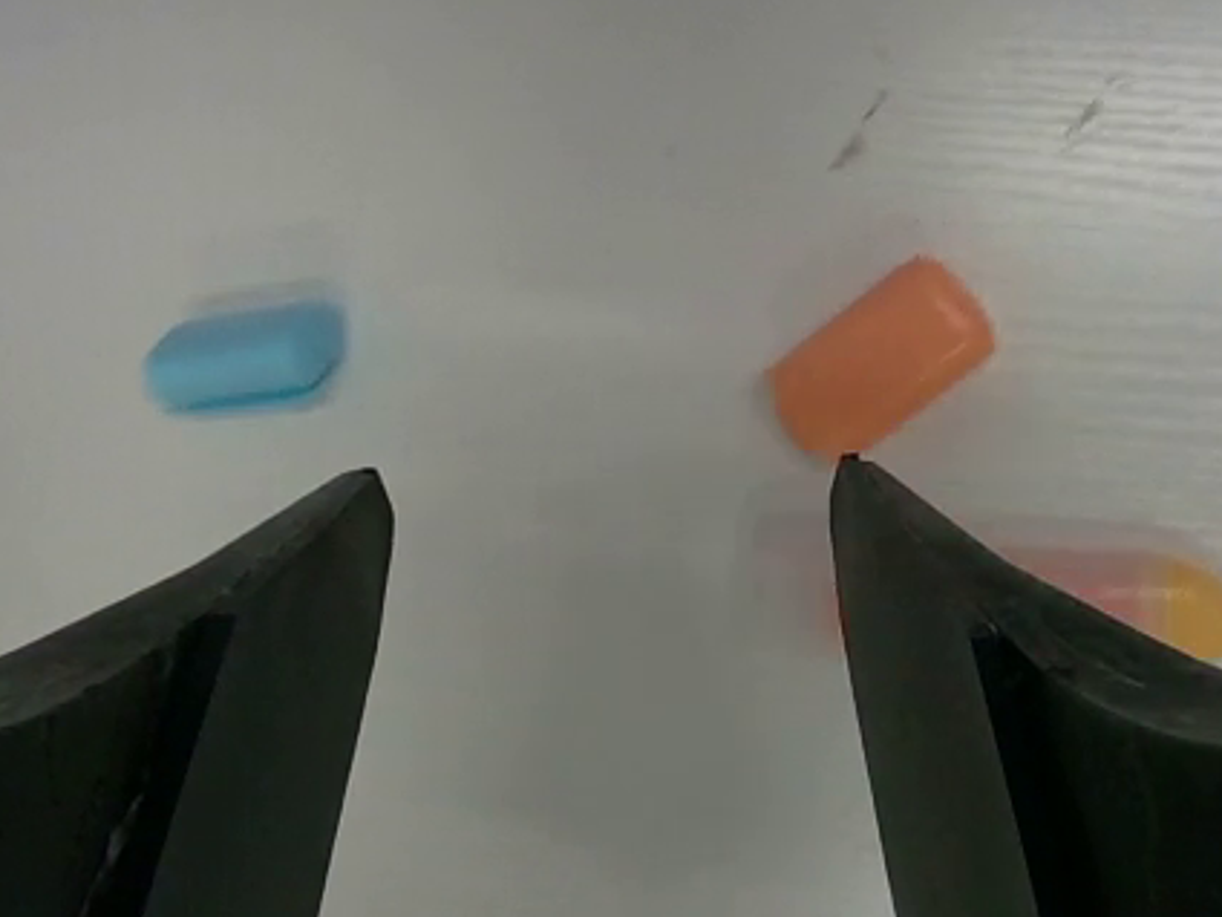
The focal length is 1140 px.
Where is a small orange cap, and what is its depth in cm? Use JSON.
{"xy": [889, 356], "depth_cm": 21.4}
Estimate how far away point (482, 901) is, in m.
0.258
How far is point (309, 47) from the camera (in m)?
0.266
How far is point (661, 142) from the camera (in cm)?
24.3
